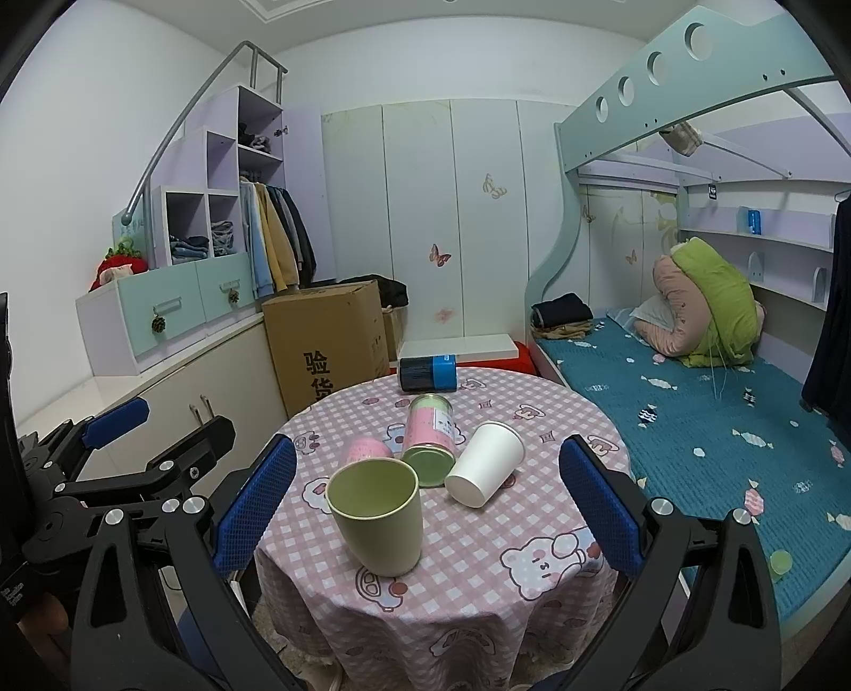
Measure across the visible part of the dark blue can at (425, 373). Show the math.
Actual size ≈ 10.9 cm
Edge pixels: (398, 375), (456, 372)
Size in the image = √((456 − 398)² + (375 − 372)²) = 58 px
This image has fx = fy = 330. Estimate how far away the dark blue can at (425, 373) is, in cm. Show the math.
Distance from the camera = focal length × actual size ÷ size in the image = 330 × 10.9 ÷ 58 = 62.0 cm
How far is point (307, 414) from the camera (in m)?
0.59
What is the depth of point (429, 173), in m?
1.69
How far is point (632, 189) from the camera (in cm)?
158.6
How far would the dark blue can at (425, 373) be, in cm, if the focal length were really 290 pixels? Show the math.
Distance from the camera = focal length × actual size ÷ size in the image = 290 × 10.9 ÷ 58 = 54.5 cm
